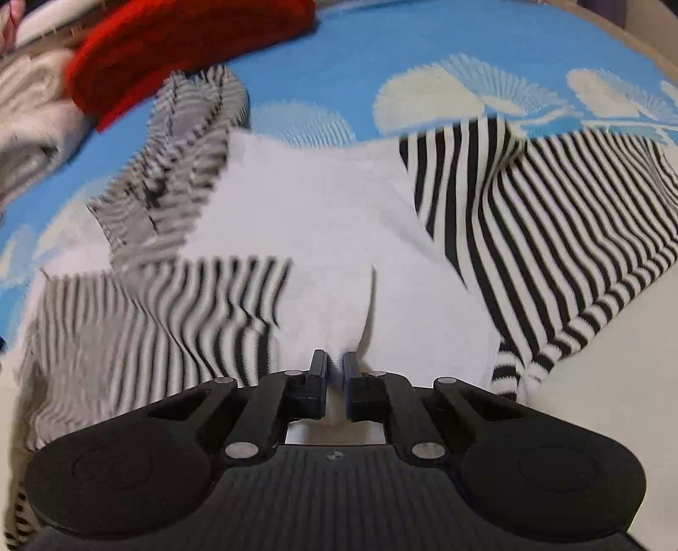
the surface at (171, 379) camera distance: 178 millimeters
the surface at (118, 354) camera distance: 211 millimeters
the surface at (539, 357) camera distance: 152 millimeters
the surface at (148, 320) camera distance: 222 millimeters
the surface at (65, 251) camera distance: 335 millimeters
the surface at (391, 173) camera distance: 244 millimeters
